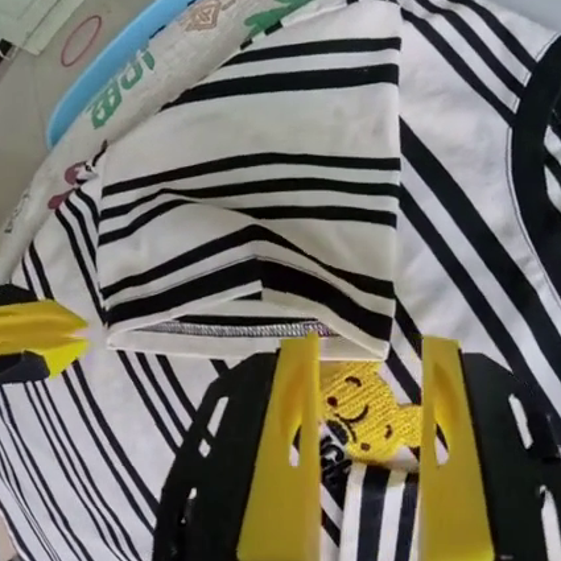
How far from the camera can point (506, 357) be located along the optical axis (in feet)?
0.467

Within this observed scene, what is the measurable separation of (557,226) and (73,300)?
0.323 metres

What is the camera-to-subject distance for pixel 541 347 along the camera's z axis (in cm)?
13.5

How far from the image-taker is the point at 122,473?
250 millimetres

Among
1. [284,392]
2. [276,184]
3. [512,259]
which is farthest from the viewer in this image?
[276,184]

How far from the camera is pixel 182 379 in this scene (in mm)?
229

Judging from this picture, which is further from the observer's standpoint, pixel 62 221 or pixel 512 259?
pixel 62 221

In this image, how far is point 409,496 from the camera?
0.527 feet

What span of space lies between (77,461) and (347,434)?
24.3 cm

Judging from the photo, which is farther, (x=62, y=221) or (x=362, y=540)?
(x=62, y=221)

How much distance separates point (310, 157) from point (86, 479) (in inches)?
11.71

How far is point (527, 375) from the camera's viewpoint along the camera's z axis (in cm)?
13.8

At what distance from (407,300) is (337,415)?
69 mm

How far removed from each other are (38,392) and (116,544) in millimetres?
149

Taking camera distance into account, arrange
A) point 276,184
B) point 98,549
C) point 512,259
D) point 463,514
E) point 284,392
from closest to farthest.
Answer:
point 463,514 < point 284,392 < point 512,259 < point 276,184 < point 98,549

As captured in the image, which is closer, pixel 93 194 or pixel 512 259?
pixel 512 259

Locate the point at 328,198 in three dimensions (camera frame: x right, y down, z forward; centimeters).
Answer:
(2.3, -4.2, 18.9)

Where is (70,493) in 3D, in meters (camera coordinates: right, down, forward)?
(-0.201, 0.175, 0.281)

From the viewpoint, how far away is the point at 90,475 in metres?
0.267

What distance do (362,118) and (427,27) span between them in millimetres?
64

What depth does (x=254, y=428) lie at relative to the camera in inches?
3.27

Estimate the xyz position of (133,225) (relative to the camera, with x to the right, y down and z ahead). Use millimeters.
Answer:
(-94, -37, 235)

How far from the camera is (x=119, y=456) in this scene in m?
0.251
